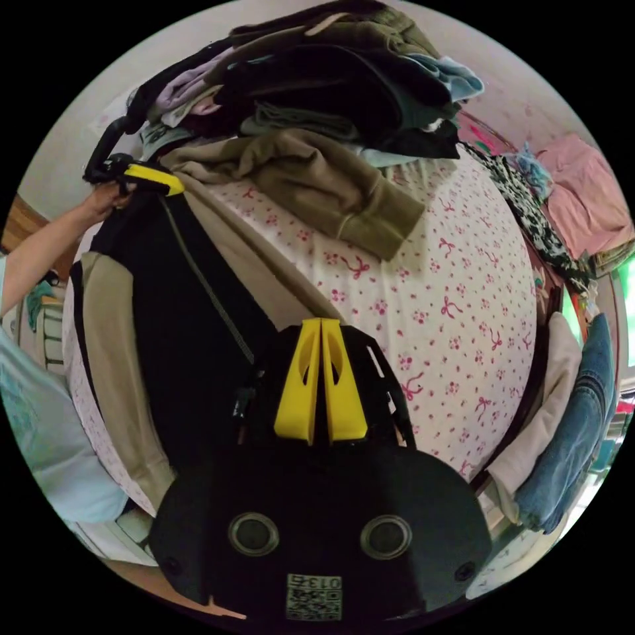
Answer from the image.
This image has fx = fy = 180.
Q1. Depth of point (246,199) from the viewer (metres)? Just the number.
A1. 0.210

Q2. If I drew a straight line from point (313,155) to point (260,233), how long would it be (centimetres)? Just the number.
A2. 10.7

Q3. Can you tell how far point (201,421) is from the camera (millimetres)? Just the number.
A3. 149

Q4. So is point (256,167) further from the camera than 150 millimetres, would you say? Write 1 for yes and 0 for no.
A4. 1

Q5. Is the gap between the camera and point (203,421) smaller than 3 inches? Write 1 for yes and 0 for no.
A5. 0

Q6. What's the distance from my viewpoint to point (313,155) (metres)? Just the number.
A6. 0.144

